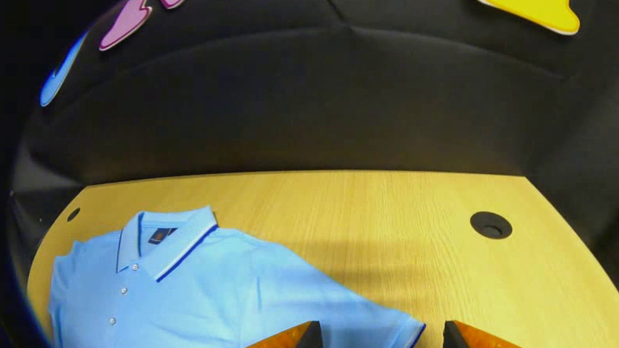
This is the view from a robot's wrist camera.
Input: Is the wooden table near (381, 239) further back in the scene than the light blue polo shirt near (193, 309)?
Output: Yes
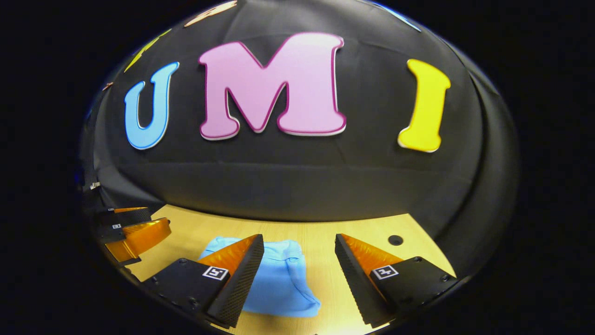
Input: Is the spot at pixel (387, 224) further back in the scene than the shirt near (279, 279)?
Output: Yes
